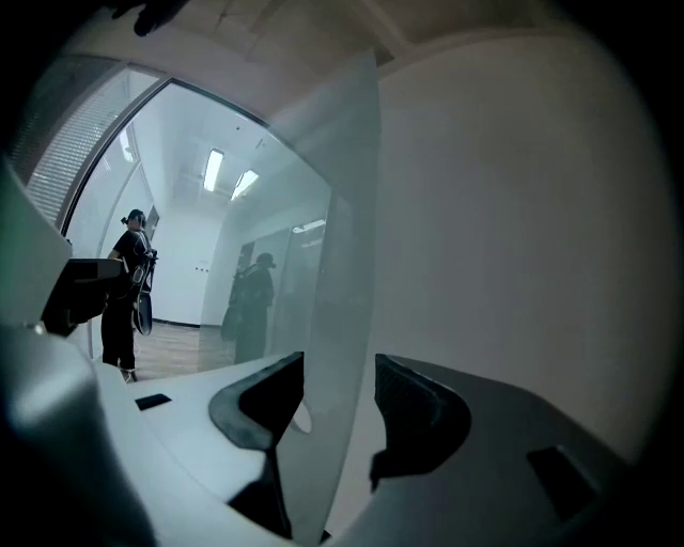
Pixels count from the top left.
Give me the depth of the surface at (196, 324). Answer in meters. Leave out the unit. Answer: 3.2
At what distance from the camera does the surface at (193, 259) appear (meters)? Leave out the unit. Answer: 3.1
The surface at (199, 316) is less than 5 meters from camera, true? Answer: Yes
